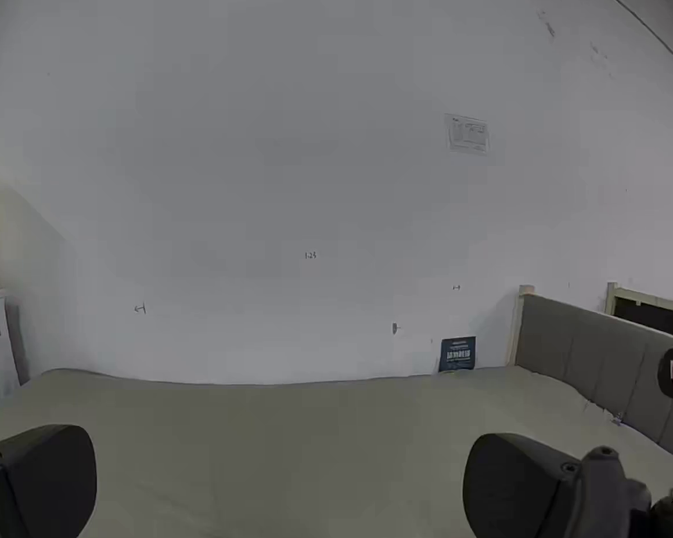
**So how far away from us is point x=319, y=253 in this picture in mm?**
That's 1190 millimeters.

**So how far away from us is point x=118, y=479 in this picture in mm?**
That's 505 millimeters.

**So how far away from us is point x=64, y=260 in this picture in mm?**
That's 987 millimeters.

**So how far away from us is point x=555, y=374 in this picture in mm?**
That's 1059 millimeters.

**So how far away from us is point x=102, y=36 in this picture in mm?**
That's 919 millimeters.

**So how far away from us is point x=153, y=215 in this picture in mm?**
That's 1054 millimeters.

